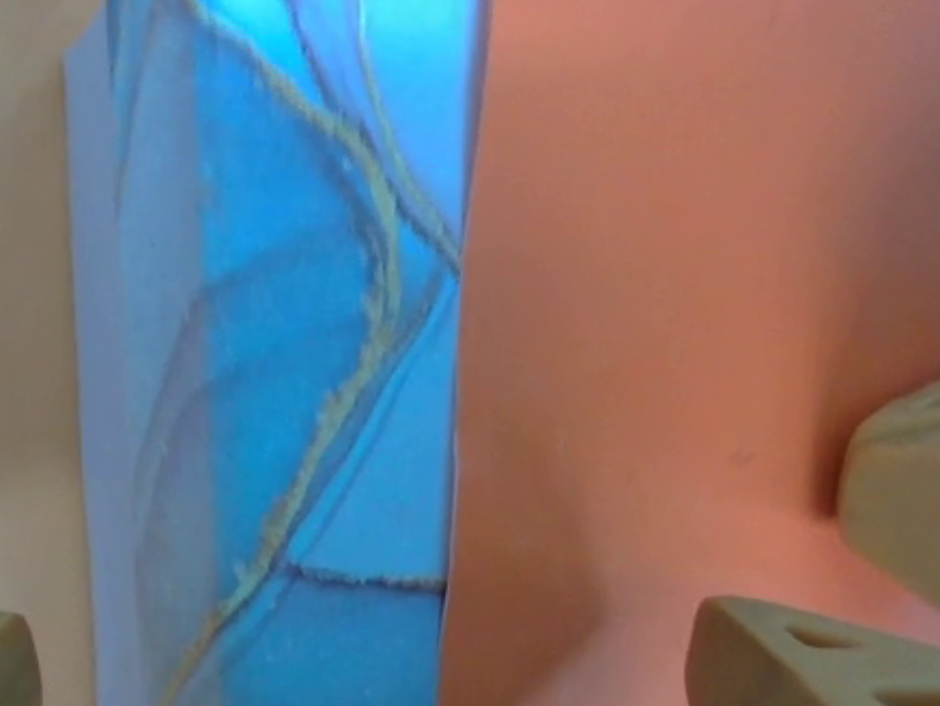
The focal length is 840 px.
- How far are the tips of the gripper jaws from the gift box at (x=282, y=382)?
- around 3.4 centimeters
